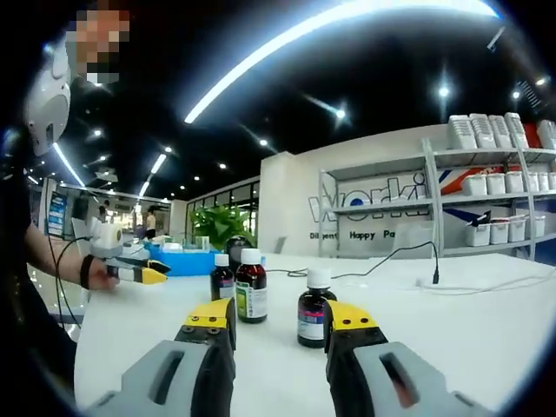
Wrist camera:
**Is the camera closer to pixel x=175, y=110 than to the short bottle seen at x=312, y=298? Return a boolean.**
false

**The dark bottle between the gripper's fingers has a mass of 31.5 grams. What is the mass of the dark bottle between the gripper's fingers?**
The bottle has a mass of 31.5 grams.

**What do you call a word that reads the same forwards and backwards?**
A palindrome

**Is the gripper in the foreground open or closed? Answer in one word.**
Open

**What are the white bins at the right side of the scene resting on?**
The white bins are on the shelves of a rack.

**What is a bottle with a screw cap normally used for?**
It is normally used for storing liquids, pills or similar contents.

